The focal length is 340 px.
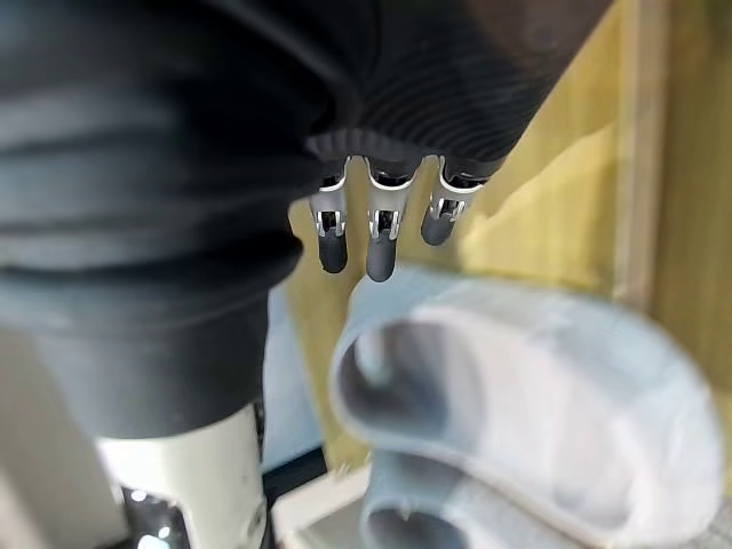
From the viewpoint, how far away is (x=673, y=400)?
6.63 inches

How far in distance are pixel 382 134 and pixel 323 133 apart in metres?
0.02

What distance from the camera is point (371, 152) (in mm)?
81

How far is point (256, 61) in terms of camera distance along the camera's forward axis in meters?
0.04

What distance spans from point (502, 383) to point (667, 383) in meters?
0.08

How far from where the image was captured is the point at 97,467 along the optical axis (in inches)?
11.37

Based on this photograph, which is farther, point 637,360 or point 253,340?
point 637,360

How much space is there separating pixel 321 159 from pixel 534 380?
7.02 inches

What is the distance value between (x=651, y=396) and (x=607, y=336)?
1.32 inches

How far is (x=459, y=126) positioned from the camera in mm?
79

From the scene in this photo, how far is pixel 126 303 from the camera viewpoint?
0.154 feet

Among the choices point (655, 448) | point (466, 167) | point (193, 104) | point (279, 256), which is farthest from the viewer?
point (655, 448)

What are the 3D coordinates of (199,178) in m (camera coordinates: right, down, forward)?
(-0.019, -0.014, 0.043)

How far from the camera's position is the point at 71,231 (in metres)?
0.04

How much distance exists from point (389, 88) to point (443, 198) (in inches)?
3.17

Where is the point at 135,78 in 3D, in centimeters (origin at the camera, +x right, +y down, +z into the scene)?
(-2.2, -2.1, 3.5)

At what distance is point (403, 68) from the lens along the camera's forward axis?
2.33 inches

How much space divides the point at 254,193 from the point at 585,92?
194 mm

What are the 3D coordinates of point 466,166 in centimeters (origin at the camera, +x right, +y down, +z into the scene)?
(3.5, -3.8, 10.8)

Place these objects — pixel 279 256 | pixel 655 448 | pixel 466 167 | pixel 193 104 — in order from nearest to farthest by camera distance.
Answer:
pixel 193 104, pixel 279 256, pixel 466 167, pixel 655 448

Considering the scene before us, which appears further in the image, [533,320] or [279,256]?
[533,320]

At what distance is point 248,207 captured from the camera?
5.1 centimetres

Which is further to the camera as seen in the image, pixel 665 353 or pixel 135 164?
pixel 665 353
